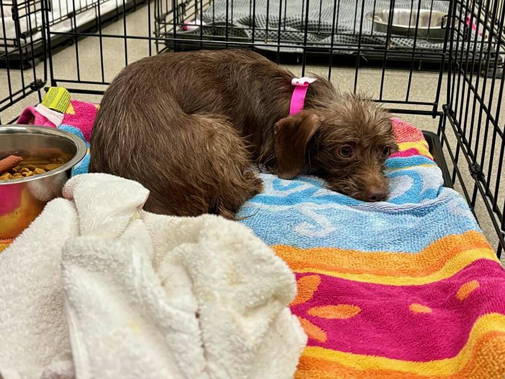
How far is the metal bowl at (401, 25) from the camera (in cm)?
126.4
